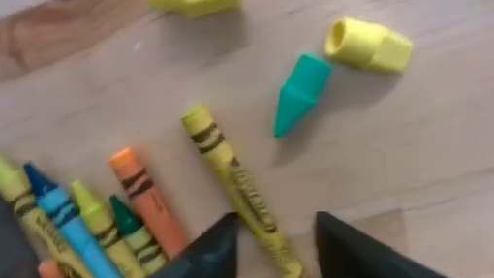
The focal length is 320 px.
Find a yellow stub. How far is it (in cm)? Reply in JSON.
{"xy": [363, 45], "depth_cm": 8.2}
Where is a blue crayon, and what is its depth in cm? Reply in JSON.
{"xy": [56, 203], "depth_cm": 10.3}
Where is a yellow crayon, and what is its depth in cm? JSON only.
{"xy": [200, 126], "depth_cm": 9.4}
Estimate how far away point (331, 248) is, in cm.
8.9
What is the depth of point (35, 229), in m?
0.106
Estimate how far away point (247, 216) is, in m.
0.105
